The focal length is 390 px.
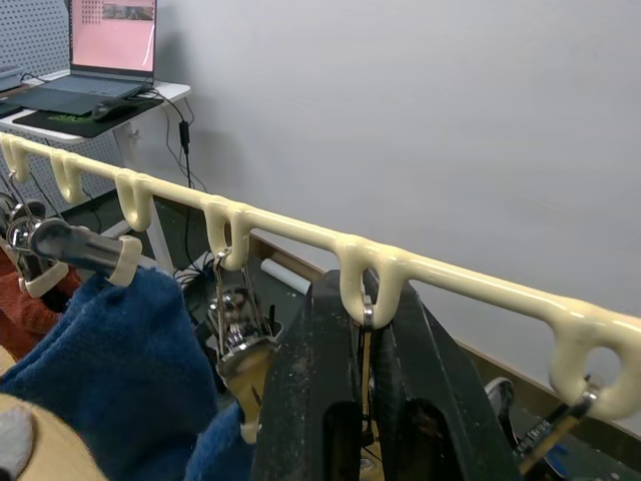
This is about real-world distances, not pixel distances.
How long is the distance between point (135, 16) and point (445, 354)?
125.9cm

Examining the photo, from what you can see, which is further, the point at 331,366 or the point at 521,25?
the point at 521,25

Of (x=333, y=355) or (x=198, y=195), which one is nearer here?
(x=333, y=355)

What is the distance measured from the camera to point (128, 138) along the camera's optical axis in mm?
1001

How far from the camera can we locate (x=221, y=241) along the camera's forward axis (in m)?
0.10

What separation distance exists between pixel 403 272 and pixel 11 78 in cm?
143.8

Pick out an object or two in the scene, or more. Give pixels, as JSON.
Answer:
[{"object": "blue sock", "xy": [120, 352]}, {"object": "laptop", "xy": [100, 39]}, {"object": "thin metal clip", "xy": [366, 370]}]

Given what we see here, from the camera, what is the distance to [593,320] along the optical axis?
6.8cm

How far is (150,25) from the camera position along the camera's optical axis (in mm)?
1024

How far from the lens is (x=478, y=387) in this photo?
0.06 metres

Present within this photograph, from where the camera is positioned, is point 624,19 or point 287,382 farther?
point 624,19

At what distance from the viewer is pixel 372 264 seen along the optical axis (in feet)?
0.24

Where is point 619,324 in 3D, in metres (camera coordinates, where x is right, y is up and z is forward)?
(0.052, -0.015, 0.068)

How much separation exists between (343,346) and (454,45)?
78.1 centimetres

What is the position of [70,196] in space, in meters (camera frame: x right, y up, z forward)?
(-0.090, 0.014, 0.138)

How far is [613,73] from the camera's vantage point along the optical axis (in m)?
0.60

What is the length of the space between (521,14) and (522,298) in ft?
2.41

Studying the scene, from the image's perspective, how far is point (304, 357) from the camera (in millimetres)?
65
